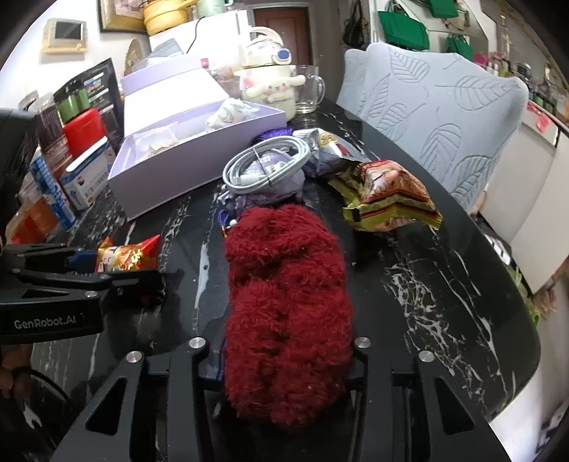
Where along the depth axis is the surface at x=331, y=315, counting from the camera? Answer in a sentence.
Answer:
From where the picture was taken, the surface at x=331, y=315 is about 7.7 cm away.
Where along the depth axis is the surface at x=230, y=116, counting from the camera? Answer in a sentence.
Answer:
From where the picture was taken, the surface at x=230, y=116 is about 28.7 cm away.
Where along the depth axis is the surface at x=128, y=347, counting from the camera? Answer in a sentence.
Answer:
From where the picture was taken, the surface at x=128, y=347 is about 11.4 cm away.
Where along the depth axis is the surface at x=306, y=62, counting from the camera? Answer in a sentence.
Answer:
From where the picture was taken, the surface at x=306, y=62 is about 282.4 cm away.
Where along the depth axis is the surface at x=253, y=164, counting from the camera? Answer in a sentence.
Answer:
From where the picture was taken, the surface at x=253, y=164 is about 18.4 cm away.
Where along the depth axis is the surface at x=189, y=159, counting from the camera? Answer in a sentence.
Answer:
From where the picture was taken, the surface at x=189, y=159 is about 21.0 cm away.
